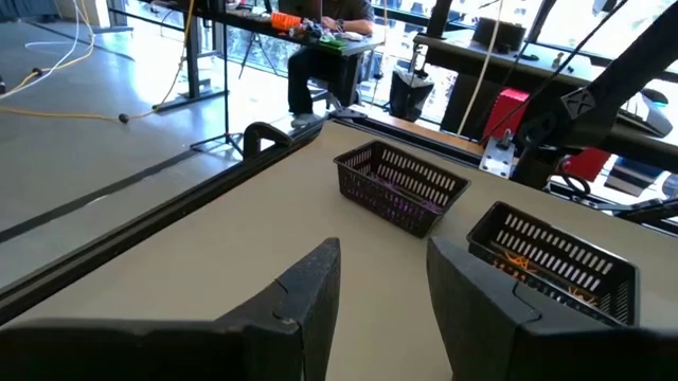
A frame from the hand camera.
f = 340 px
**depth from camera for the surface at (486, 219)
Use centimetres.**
40.2 cm

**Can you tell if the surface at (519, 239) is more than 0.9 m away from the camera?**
no

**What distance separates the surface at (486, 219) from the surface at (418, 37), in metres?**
0.739 m

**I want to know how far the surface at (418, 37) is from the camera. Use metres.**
0.968 m

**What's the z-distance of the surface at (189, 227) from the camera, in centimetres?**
37.4 cm

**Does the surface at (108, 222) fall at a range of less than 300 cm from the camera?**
yes

